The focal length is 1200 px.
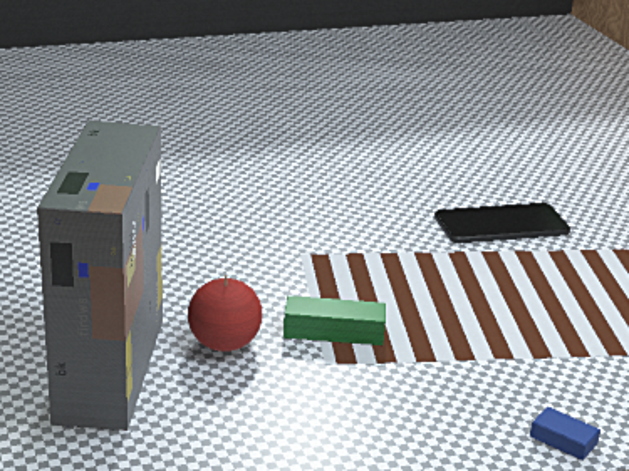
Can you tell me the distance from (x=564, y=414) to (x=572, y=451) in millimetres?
37

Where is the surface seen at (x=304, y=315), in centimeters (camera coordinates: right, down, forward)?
(-0.9, 7.5, 112.1)

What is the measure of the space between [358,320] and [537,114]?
0.651 meters

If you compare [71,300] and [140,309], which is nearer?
[71,300]

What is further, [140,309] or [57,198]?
[140,309]

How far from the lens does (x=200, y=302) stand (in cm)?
108.3

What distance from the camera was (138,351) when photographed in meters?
1.023

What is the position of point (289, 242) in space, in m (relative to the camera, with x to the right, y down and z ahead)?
(-0.027, 0.007, 1.300)

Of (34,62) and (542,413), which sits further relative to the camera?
(34,62)

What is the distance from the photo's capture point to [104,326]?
953 millimetres

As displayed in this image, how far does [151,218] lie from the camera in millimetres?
1040

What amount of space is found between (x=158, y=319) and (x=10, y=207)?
30.9cm

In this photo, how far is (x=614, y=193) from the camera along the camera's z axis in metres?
1.449

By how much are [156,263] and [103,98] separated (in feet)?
1.959

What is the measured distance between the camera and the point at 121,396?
0.985 meters

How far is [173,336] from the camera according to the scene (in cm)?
112.9

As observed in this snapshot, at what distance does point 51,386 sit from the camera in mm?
984
